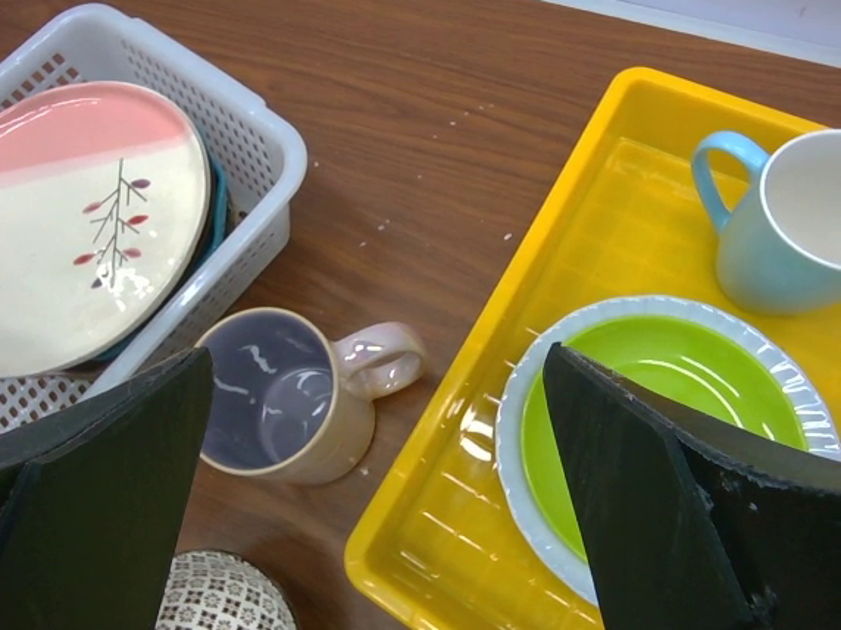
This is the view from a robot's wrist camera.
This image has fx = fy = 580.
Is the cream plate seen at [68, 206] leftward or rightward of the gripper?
left

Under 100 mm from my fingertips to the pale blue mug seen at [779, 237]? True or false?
false

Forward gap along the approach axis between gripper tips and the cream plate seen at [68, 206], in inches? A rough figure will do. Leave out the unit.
8

